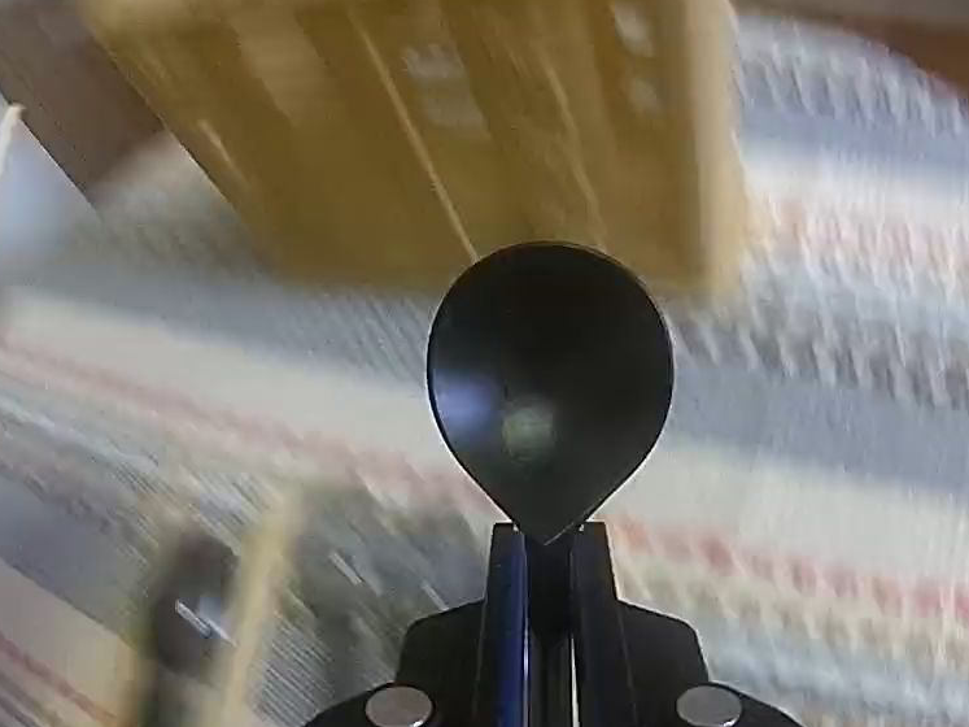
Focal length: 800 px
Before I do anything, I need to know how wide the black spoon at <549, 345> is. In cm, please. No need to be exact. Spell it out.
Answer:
four centimetres
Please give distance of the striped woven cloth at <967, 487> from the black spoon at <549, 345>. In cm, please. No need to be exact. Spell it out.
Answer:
seventeen centimetres
